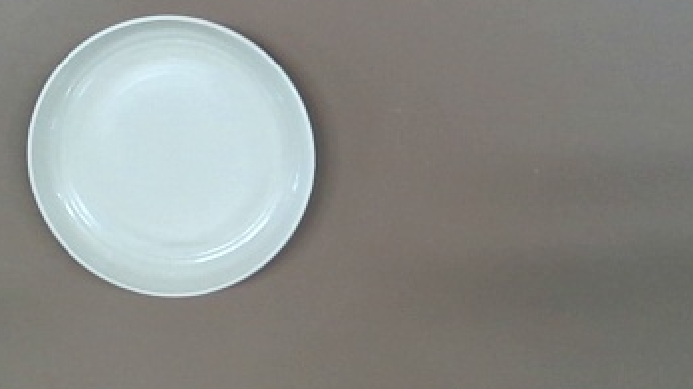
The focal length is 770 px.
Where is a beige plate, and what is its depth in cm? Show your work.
Pixel: (173, 153)
Edges: (26, 156), (314, 156)
Size in pixels = 314 - 26 = 288 px
Actual size ≈ 20.0 cm
Depth = focal length · actual size / size in pixels = 770 · 20.0 / 288 = 53.5 cm
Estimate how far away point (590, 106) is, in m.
0.544
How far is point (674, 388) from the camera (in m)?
0.575
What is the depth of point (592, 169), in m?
0.551
